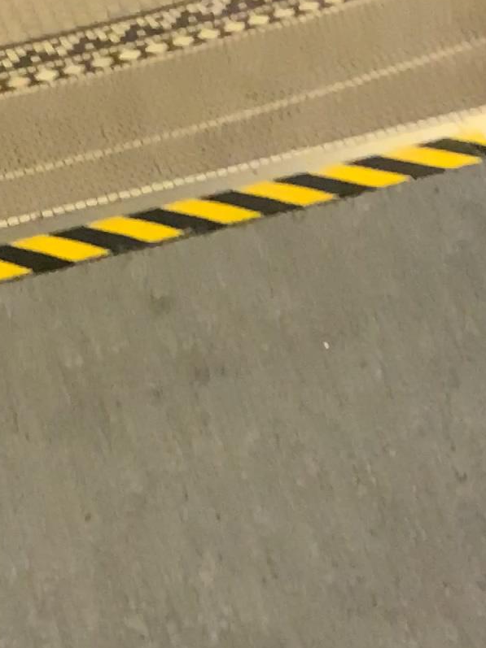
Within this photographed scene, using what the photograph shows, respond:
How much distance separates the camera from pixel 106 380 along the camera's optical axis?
2.00m

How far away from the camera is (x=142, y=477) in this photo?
183 centimetres

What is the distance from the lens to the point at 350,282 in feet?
7.11

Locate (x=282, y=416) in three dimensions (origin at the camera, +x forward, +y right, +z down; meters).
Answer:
(1.92, 0.06, 0.14)

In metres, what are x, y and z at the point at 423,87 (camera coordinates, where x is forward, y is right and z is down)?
(2.69, 0.36, -0.48)

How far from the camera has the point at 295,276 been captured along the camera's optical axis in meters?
2.19

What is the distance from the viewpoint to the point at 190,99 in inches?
105

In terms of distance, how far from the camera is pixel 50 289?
218cm

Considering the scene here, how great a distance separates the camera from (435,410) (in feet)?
6.32

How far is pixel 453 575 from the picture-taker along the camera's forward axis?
1684 millimetres

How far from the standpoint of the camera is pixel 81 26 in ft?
9.67
